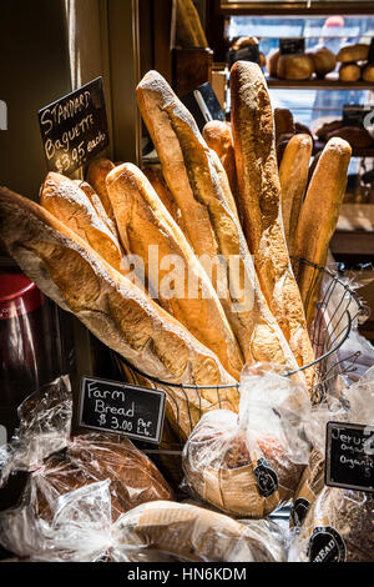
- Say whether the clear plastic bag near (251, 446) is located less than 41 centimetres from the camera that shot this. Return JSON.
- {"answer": false}
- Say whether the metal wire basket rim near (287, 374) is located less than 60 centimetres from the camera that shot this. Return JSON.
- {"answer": false}
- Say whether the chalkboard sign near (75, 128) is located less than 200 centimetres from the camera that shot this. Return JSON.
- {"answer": true}
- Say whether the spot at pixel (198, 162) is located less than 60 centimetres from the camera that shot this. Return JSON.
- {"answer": false}
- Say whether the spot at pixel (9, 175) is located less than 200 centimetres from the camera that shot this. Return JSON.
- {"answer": true}
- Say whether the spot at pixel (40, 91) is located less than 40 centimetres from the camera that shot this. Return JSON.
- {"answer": false}
